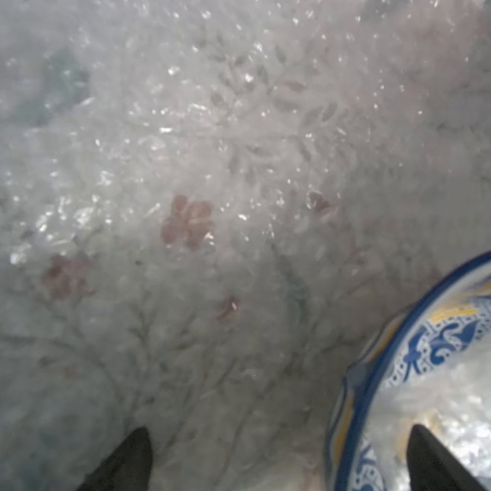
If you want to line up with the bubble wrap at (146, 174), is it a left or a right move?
left
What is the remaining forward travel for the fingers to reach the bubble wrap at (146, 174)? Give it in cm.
around 3.8 centimeters
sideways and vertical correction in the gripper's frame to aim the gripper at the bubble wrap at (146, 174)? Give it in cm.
left 4.0 centimeters, up 6.4 centimeters
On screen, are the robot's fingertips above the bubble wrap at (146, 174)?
no
